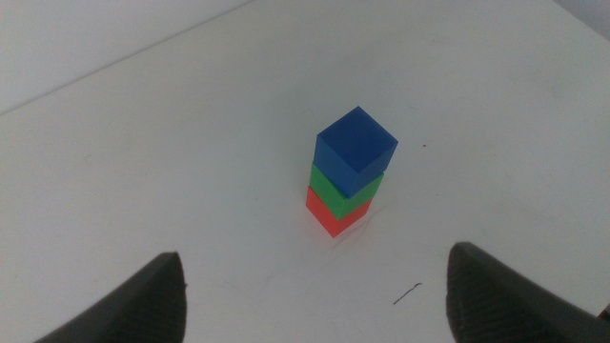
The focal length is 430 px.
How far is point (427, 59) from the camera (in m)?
0.631
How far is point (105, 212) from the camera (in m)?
0.486
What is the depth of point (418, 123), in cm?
56.8
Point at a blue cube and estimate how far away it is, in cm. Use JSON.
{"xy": [356, 144], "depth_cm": 34.9}
